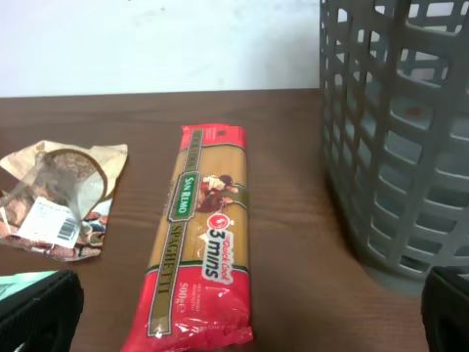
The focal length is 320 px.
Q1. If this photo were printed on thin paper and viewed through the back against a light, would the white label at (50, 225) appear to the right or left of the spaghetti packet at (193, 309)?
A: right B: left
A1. A

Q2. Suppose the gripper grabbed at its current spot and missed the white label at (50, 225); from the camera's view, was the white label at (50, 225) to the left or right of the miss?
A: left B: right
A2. A

